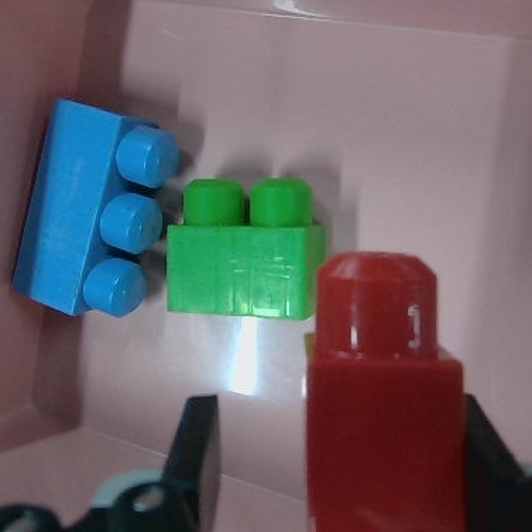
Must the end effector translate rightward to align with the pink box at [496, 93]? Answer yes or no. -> Yes.
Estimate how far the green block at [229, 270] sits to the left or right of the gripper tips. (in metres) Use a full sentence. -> The lateral offset of the green block at [229, 270] from the gripper fingertips is 0.034 metres to the left.
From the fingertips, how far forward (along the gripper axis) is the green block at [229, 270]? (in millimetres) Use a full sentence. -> The approach depth from the fingertips to the green block at [229, 270] is about 119 millimetres.
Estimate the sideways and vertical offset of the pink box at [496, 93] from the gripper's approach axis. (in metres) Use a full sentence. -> The sideways and vertical offset from the gripper's axis to the pink box at [496, 93] is 0.078 metres to the right and 0.086 metres up.
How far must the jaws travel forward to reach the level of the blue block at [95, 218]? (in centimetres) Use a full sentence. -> The blue block at [95, 218] lies ahead of the gripper tips, along the gripper axis, by 14.4 centimetres.
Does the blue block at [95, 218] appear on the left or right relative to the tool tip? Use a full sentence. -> From the hand's current position, the blue block at [95, 218] is to the left.
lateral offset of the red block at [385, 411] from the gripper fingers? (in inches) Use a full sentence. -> The left/right gap between the gripper fingers and the red block at [385, 411] measures 0.4 inches to the right.
